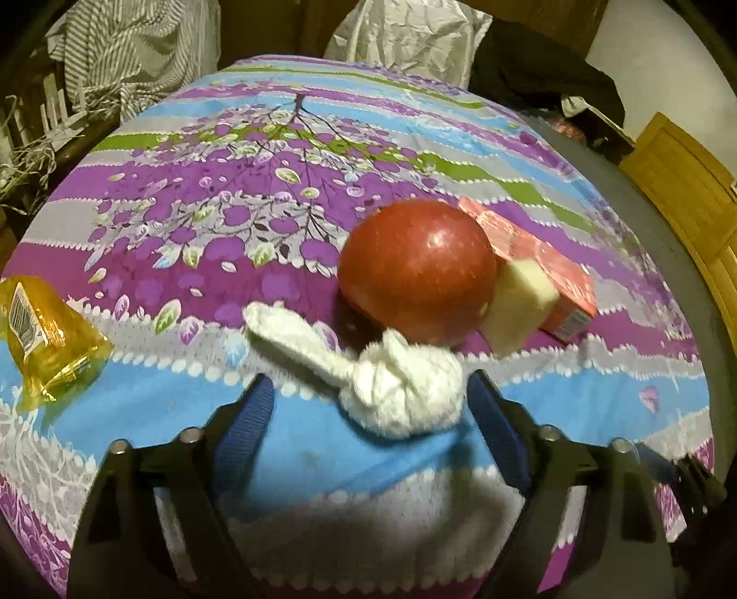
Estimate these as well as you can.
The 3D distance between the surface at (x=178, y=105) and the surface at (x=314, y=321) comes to 17.1 in.
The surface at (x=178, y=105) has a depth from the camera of 10.7 in.
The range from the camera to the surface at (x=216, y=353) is 4.3 in.
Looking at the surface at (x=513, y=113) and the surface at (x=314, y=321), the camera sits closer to the surface at (x=314, y=321).
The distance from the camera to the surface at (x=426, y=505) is 3.7 in.
